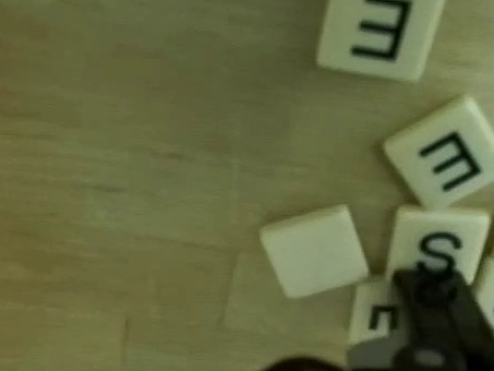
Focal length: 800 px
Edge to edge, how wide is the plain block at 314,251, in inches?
0.7in
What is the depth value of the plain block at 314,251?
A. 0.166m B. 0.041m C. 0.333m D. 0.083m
A. 0.166m
